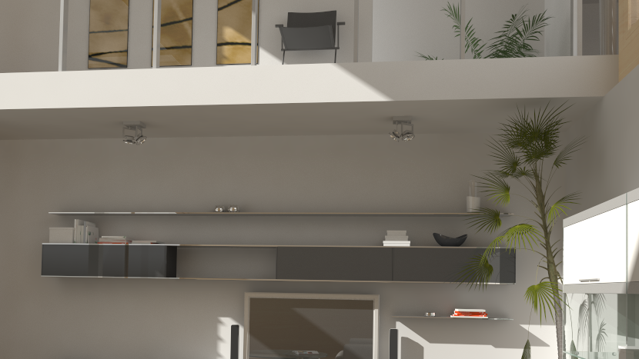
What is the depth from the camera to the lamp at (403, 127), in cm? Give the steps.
Edges: (389, 133), (414, 133)
Real size parallel to the image plane: about 20.6 cm
Size in pixels = 414 - 389 = 25 px
Focal length: about 680 px
Depth = focal length * real size / size in pixels = 680 * 20.6 / 25 = 560.3 cm
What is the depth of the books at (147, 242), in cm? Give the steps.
Edges: (131, 242), (159, 242)
Real size parallel to the image plane: about 26.4 cm
Size in pixels = 159 - 131 = 28 px
Depth = focal length * real size / size in pixels = 680 * 26.4 / 28 = 641.1 cm
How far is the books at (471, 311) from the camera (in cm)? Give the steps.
Edges: (454, 311), (485, 311)
Real size parallel to the image plane: about 27.0 cm
Size in pixels = 485 - 454 = 31 px
Depth = focal length * real size / size in pixels = 680 * 27.0 / 31 = 592.3 cm
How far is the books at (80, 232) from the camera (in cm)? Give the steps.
Edges: (80, 219), (79, 243)
Real size parallel to the image plane: about 22.6 cm
Size in pixels = sqrt((80 - 79)^2 + (243 - 219)^2) = 24 px
Depth = focal length * real size / size in pixels = 680 * 22.6 / 24 = 640.3 cm
